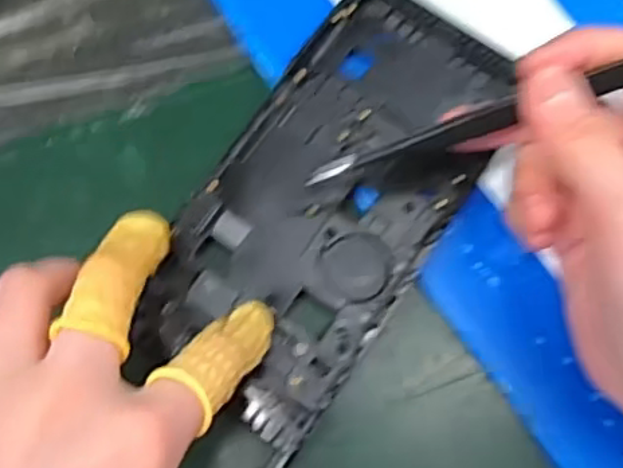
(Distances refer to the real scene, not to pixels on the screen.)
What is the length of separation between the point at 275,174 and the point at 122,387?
0.100m

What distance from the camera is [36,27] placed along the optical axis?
288mm

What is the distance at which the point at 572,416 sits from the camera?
0.828ft

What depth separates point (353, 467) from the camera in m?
0.256

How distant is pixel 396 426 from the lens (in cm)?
26.2

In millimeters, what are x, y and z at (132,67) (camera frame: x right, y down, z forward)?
(-64, -59, 284)

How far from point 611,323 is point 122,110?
176 mm

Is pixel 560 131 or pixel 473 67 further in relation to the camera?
pixel 473 67

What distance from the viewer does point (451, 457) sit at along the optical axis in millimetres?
257

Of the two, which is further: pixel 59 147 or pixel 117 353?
pixel 59 147

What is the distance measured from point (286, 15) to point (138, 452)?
172 millimetres

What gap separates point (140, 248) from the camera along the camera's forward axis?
0.221 m

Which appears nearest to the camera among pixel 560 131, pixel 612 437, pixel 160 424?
pixel 160 424

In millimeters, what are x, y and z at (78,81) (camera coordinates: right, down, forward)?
(-83, -54, 281)

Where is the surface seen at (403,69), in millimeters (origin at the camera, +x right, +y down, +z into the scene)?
(32, -58, 278)

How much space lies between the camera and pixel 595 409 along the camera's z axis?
0.831 feet

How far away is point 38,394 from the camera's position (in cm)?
18.2

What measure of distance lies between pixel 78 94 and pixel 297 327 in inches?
4.50

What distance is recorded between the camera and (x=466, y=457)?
25.8 cm

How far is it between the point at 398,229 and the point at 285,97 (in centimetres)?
5.9

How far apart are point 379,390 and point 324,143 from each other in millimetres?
86

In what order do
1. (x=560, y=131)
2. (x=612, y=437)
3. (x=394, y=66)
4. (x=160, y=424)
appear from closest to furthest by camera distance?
(x=160, y=424) → (x=560, y=131) → (x=612, y=437) → (x=394, y=66)
